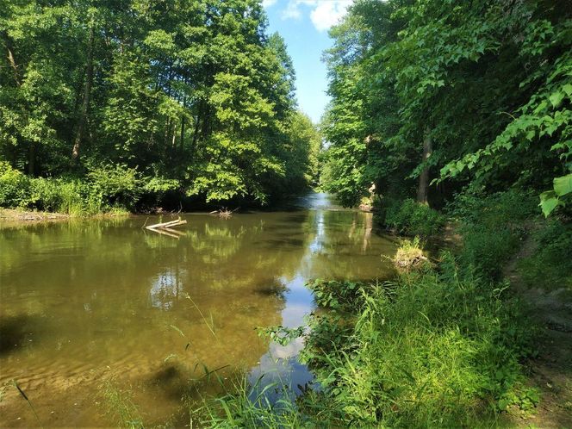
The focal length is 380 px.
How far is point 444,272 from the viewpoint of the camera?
655 cm

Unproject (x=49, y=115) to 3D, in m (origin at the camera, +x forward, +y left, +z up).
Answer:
(18.84, 11.74, 4.94)

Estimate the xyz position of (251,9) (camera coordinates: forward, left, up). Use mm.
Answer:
(25406, 2277, 13692)

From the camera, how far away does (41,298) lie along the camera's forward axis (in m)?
7.67

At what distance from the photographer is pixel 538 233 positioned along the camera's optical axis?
23.6 ft

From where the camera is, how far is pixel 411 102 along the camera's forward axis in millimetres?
5316

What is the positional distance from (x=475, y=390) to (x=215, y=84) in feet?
73.9

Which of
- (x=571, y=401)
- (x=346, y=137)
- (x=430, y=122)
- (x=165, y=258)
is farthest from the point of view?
(x=346, y=137)

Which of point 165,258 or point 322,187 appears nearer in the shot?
point 165,258

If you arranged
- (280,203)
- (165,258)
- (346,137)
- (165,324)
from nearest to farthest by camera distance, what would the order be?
1. (165,324)
2. (165,258)
3. (346,137)
4. (280,203)

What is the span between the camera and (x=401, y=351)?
381 cm

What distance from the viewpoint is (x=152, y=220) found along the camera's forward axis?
65.8 ft

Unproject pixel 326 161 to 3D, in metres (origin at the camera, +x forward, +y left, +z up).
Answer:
(23.55, -2.48, 3.29)

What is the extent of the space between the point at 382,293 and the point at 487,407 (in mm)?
2239

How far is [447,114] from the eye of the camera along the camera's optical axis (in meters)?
4.91

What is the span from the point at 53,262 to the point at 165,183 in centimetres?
1201

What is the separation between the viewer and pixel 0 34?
1781cm

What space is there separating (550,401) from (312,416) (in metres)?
1.95

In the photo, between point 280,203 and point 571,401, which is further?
point 280,203

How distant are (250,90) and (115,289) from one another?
1767 cm

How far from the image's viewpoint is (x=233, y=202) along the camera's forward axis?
26.8 metres

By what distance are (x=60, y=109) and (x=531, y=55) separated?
21671mm

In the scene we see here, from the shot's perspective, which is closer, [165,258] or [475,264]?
[475,264]
